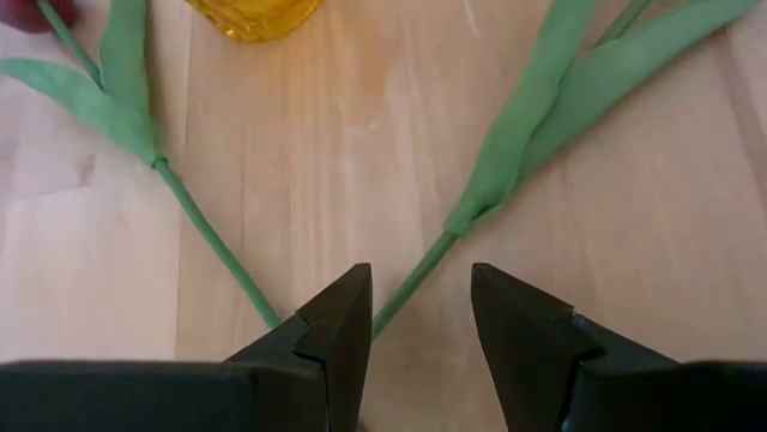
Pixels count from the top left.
Next target the maroon tulip at (30, 24): what gripper-frame move gets the fingertips there (m)? -> left 0.183 m, up 0.080 m, forward 0.110 m
Relative to where the hand is now, is the yellow vase at (252, 19) left or right? -> left
What's the vertical misalignment between the gripper heading and the green stem at (174, 181), seen in the wrist cam (m)? -> up 0.017 m
Where is the green stem at (174, 181) left-right relative to the gripper fingers, and how far (m)? -> left 0.096 m
Should the TCP slide left or right to align with the leaf at (121, 121)? -> left
up or down, tool frame, gripper line to the yellow vase at (252, 19), how far
Measure in m. -> up 0.077 m
How far in front of the end effector tip, along its axis, is the green stem at (174, 181) (m)? -> 0.055 m
